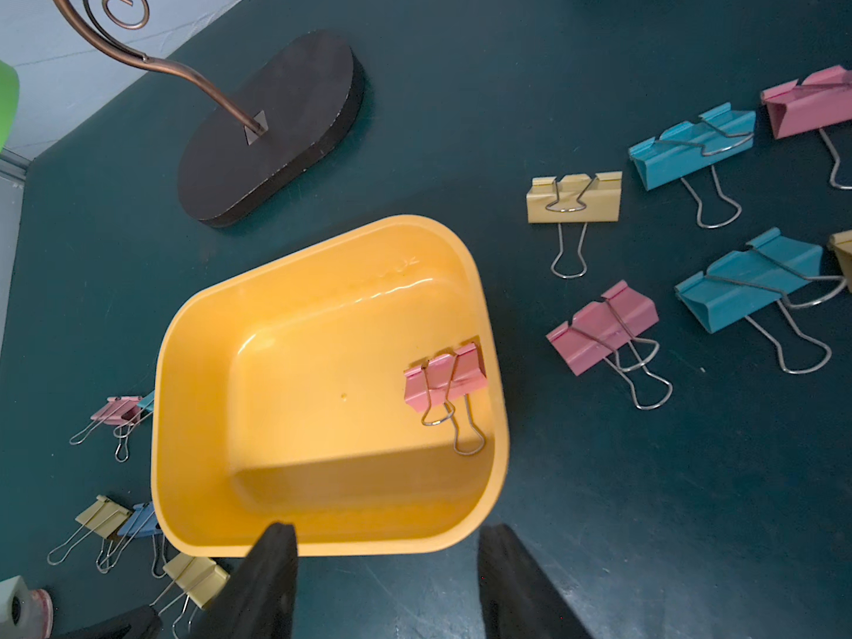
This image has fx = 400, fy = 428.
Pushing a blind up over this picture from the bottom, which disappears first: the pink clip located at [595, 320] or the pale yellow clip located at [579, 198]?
The pink clip.

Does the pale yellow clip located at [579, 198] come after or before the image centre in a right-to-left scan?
Before.

